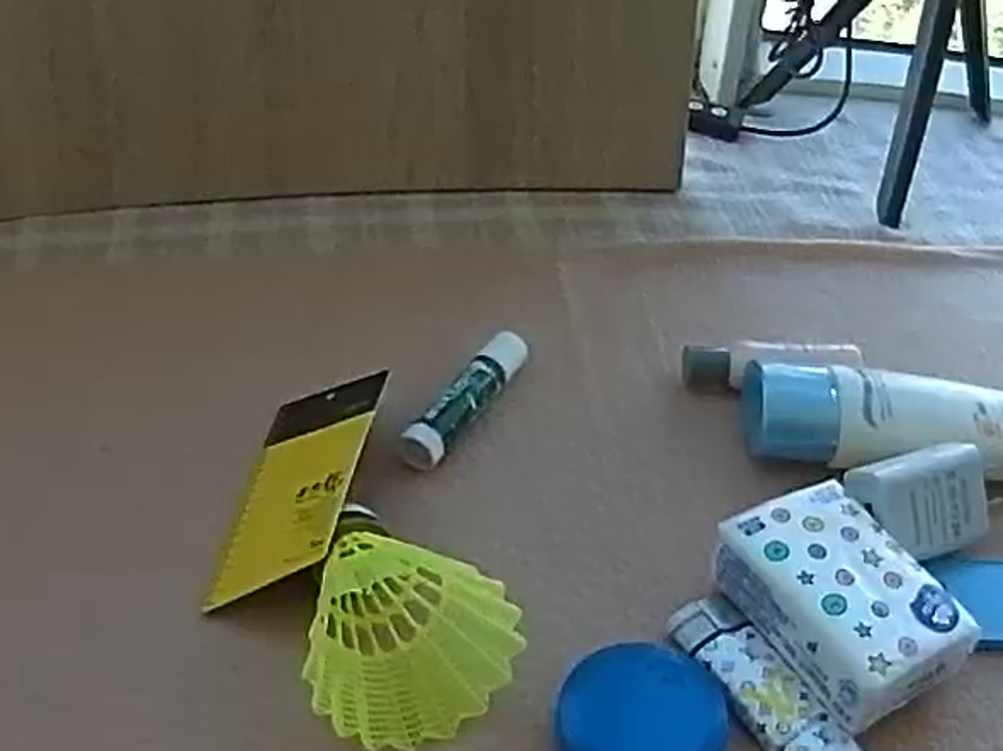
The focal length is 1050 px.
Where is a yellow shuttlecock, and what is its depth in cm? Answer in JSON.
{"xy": [417, 641], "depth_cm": 29.6}
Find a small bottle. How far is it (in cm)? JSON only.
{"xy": [425, 442], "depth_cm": 36.5}
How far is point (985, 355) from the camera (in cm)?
43.1
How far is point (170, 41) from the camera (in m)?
0.443
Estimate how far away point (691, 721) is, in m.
0.292
